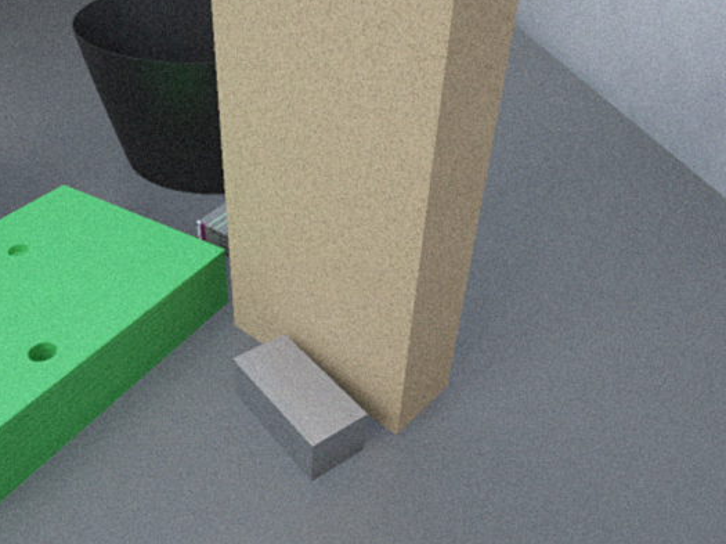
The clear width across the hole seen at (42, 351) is 13 millimetres.
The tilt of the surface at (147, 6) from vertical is 11°.
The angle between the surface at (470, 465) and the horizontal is 0°.
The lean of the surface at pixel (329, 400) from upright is 90°.
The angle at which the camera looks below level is 37°.
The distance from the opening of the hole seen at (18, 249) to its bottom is 5 millimetres.
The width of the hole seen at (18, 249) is 11 millimetres.
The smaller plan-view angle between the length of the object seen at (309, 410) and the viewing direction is 42°.
